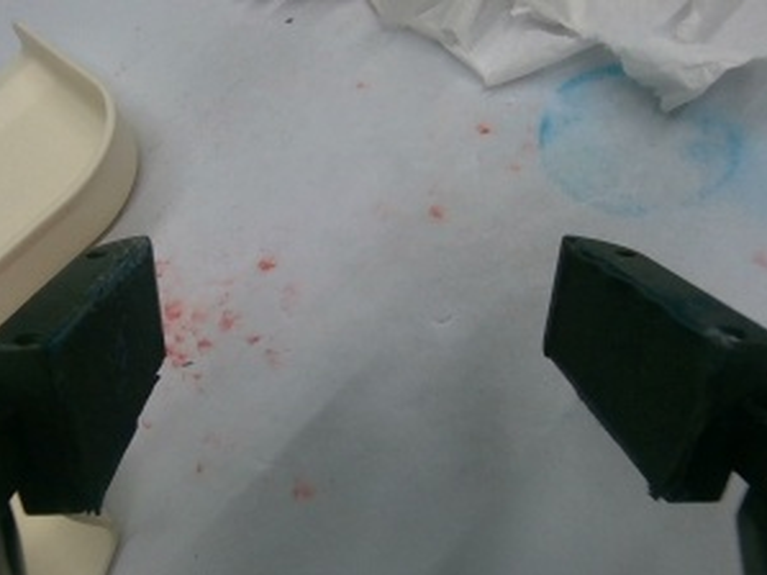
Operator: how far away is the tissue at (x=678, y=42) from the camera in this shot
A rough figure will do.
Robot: roughly 14 cm
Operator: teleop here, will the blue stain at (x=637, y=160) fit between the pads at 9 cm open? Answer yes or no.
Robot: yes
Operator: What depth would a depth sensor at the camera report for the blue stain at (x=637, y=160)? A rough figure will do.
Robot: roughly 14 cm
